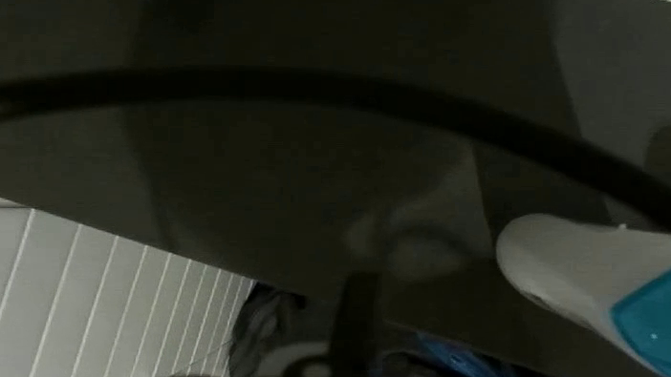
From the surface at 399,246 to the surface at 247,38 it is 13.7 centimetres.
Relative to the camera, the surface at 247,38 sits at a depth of 38.8 centimetres.
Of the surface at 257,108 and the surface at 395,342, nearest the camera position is the surface at 257,108.
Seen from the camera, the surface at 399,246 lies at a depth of 37.0 centimetres.
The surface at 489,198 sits 36.5 centimetres from the camera.
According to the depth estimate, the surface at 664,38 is 35.4 centimetres from the camera.
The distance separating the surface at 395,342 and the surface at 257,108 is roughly 97.2 centimetres.
